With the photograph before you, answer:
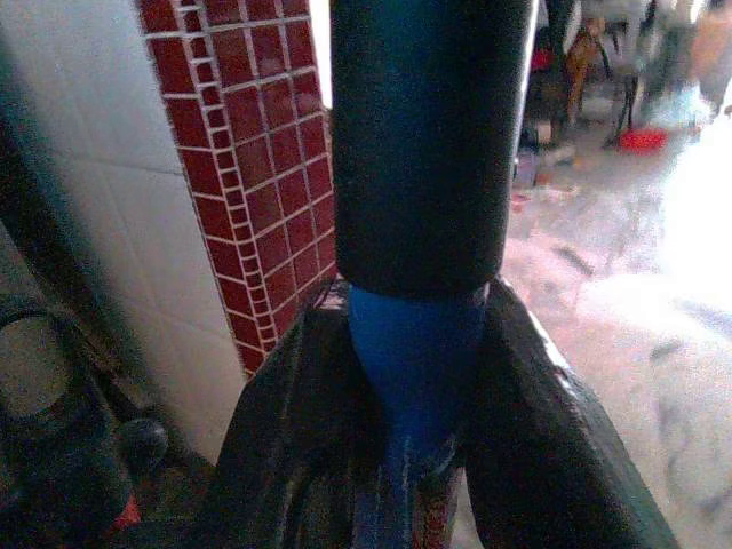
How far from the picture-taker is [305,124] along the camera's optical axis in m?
0.532

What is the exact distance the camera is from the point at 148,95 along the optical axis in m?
0.465

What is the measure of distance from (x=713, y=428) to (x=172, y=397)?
3.661 feet

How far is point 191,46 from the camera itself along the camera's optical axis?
0.394 metres

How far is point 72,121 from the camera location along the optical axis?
593 mm

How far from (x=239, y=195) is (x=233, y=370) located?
28.9 centimetres

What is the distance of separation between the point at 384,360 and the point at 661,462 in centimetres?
112.1

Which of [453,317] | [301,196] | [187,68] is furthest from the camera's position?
[301,196]

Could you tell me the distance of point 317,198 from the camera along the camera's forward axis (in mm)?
578

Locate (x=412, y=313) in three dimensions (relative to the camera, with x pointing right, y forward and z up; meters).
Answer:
(0.006, 0.060, -0.006)

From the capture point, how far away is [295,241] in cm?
55.6

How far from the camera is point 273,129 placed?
1.599ft

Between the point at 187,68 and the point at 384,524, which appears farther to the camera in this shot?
the point at 187,68

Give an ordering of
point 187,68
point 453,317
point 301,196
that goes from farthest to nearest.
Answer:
point 301,196 → point 187,68 → point 453,317

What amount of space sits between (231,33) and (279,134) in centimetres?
10.8

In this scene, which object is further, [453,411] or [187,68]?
[187,68]

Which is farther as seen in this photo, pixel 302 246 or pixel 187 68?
pixel 302 246

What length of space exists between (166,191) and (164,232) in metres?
0.072

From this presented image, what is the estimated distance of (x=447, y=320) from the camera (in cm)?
6.1

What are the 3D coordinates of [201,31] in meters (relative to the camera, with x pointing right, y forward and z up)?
(-0.140, 0.395, 0.204)

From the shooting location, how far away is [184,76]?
411 mm

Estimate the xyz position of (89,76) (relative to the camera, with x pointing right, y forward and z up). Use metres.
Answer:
(-0.307, 0.515, 0.217)

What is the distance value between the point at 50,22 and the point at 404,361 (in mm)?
635
